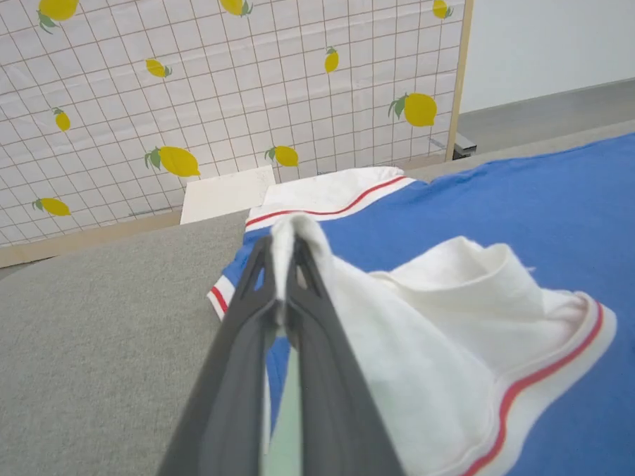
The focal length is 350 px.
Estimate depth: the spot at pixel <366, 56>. 73.6 cm or so.
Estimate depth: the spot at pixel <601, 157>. 35.3 cm or so.
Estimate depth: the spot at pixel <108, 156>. 73.2 cm or so.
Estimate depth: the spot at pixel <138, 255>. 31.3 cm or so.
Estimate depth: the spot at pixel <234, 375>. 6.4 cm or so.
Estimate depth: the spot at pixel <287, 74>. 71.9 cm or so.
